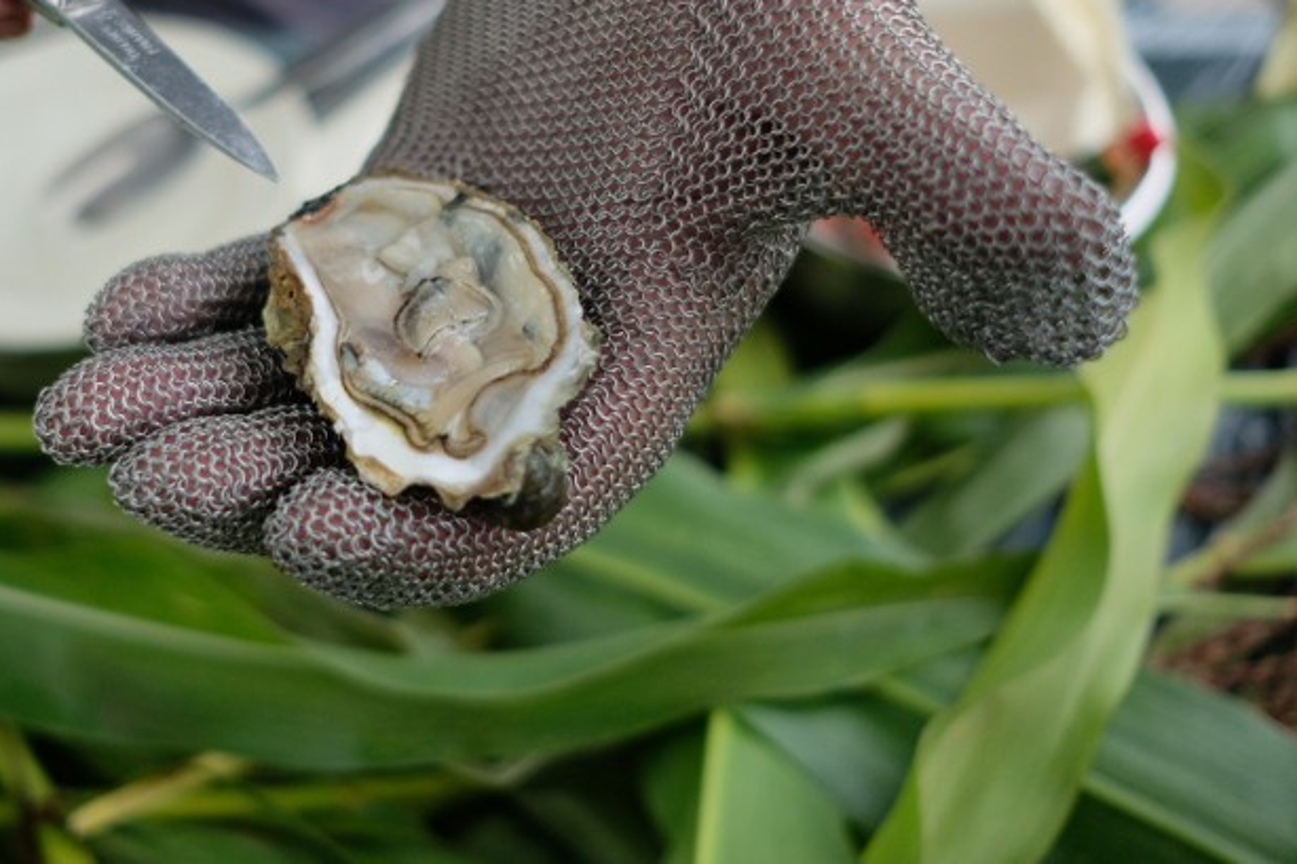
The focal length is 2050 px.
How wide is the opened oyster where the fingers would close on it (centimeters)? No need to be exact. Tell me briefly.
Somewhere near 6 cm.

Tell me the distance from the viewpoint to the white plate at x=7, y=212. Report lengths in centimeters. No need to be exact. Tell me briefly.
Somewhere near 74 cm.

